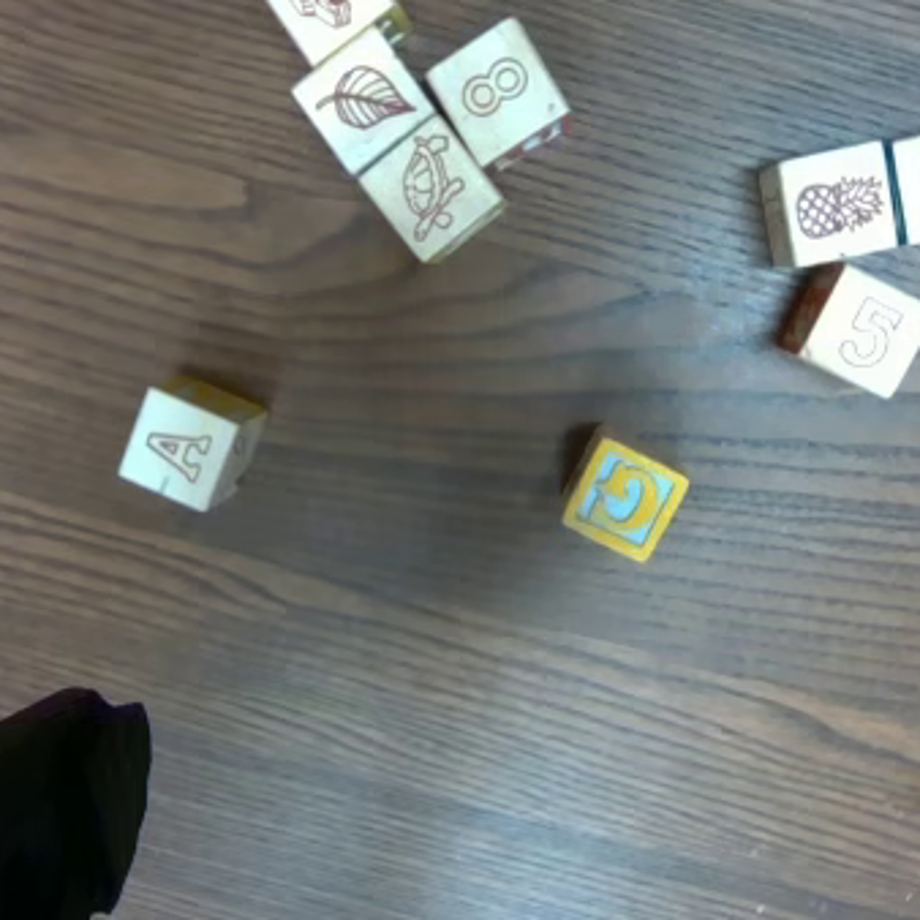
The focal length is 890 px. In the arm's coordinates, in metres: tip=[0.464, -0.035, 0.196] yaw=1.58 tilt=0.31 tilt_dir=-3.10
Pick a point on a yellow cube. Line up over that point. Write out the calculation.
Yellow cube: at (630, 488)
Spot straight below the gripper: (553, 444)
Error right in the picture: about 0.024 m
Error up in the picture: about -0.008 m
Picture right, in the arm's axes = (cos(yaw), sin(yaw)) = (cos(1.58), sin(1.58)) = (-0.009, 1.000)
Picture up, in the arm's axes = (-sin(yaw), cos(yaw)) = (-1.000, -0.009)
Move = error right * picture right + error up * picture up = 0.024 * (-0.009, 1.000) + (-0.008) * (-1.000, -0.009) = (0.008, 0.024) m
Target = tip + move = (0.464, -0.035) + (0.008, 0.024) = (0.472, -0.011) m
Length of the move = sqrt(0.008^2 + 0.024^2) = 0.025 m
Lined up before the move (within 0.02 m)? 0.025 >= 0.02, so no
